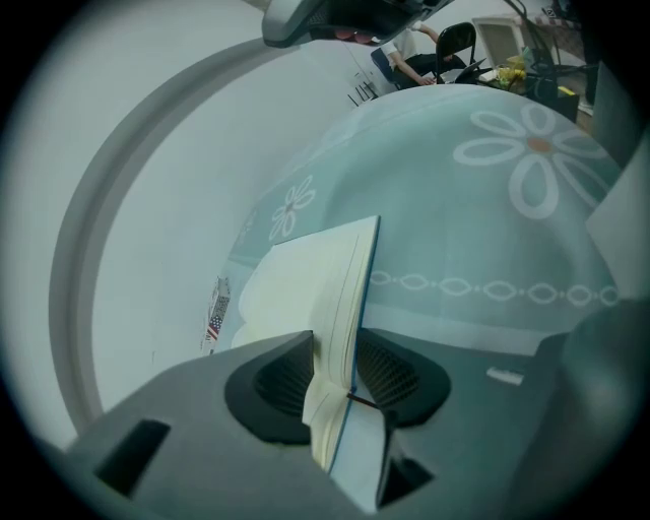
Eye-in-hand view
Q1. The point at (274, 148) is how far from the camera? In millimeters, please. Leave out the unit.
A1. 766

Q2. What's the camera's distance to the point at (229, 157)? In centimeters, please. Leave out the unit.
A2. 64.3

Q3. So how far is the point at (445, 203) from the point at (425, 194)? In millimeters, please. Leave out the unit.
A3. 21

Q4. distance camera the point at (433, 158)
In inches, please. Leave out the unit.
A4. 4.7

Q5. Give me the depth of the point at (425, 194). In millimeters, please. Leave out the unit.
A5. 114

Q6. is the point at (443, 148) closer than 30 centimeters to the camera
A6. Yes

